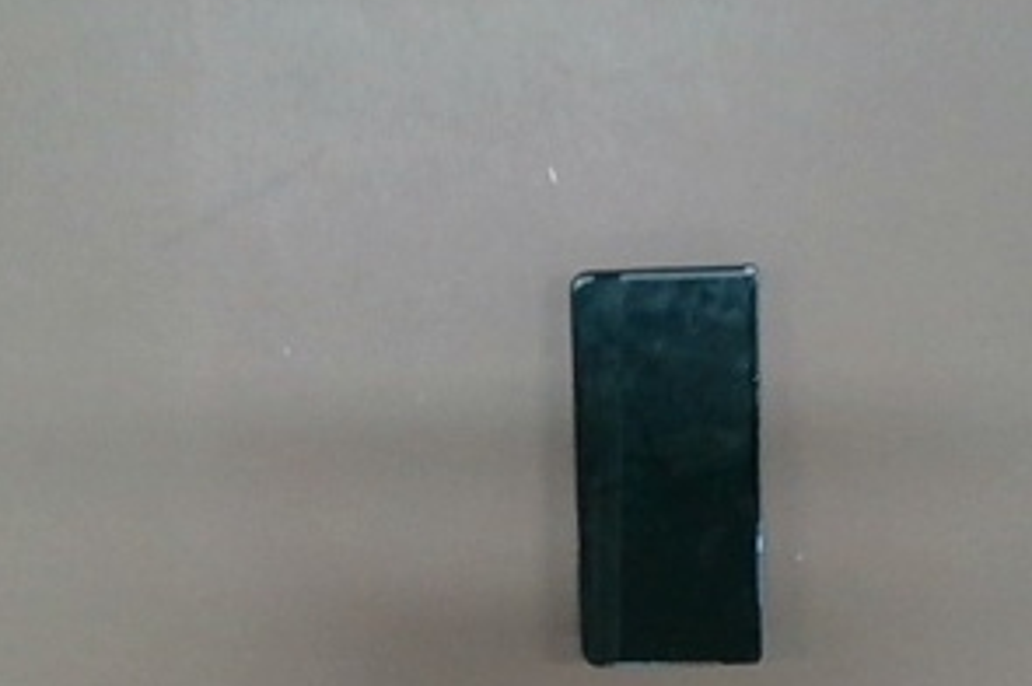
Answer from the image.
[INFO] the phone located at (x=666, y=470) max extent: 15.4 centimetres
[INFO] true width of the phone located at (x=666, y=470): 7.2 centimetres
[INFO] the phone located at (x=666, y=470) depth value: 53.1 centimetres
